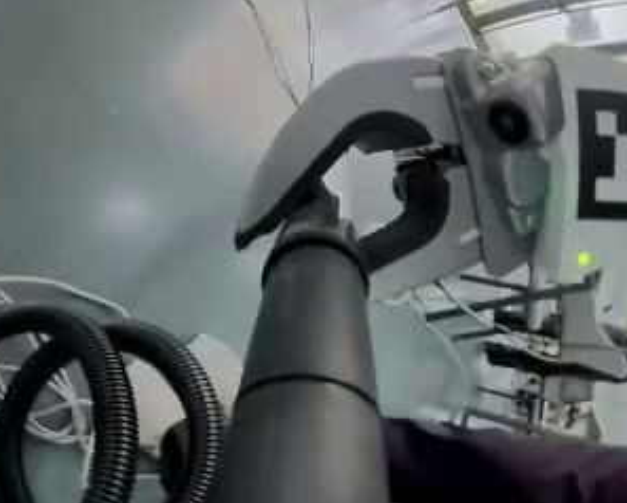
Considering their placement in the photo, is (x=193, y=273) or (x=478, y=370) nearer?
(x=193, y=273)

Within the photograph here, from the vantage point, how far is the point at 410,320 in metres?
1.218

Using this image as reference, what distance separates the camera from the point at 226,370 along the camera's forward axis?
1.814ft

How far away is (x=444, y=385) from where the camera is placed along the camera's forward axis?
1521 mm

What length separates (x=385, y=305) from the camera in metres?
1.072

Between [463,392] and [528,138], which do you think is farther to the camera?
[463,392]

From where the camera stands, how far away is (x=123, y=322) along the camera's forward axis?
301mm

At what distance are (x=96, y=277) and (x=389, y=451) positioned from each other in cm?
47.4

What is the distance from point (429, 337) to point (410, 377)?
0.245 meters

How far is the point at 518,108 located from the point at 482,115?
1.7 cm

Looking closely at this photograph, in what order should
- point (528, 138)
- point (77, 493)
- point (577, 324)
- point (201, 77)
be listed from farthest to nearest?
1. point (577, 324)
2. point (201, 77)
3. point (77, 493)
4. point (528, 138)

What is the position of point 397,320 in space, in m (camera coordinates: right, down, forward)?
(0.313, 0.241, 1.137)

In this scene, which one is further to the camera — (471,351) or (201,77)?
(471,351)

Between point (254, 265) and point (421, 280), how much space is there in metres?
0.540

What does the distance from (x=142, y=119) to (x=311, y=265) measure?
1.868 feet

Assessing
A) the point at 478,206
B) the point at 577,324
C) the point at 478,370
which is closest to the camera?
the point at 478,206

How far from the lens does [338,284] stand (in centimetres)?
9.3

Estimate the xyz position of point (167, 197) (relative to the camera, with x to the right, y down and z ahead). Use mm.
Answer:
(-248, -103, 536)

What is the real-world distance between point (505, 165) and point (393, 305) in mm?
1035

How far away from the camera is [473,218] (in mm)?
149

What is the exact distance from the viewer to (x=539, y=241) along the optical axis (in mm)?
145

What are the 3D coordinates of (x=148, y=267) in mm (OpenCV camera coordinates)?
(-267, 15, 487)

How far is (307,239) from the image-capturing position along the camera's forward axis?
10.7cm
